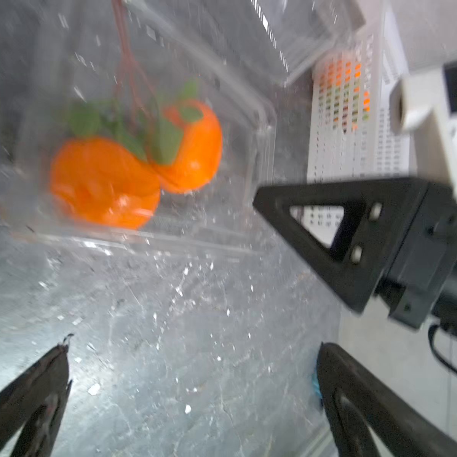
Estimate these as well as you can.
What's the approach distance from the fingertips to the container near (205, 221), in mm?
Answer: 171
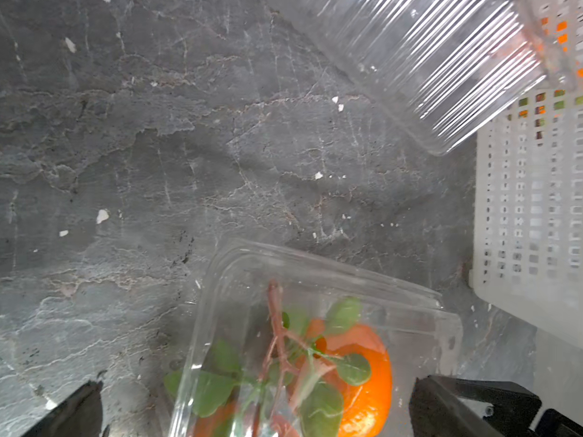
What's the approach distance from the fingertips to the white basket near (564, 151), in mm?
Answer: 203
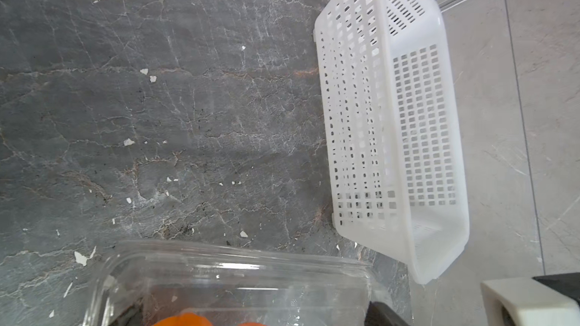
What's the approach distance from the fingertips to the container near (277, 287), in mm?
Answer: 120
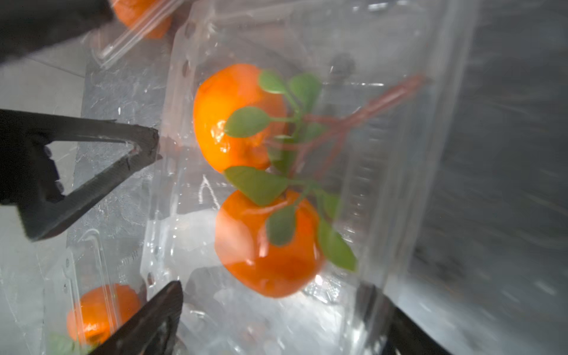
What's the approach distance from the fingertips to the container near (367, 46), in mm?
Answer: 82
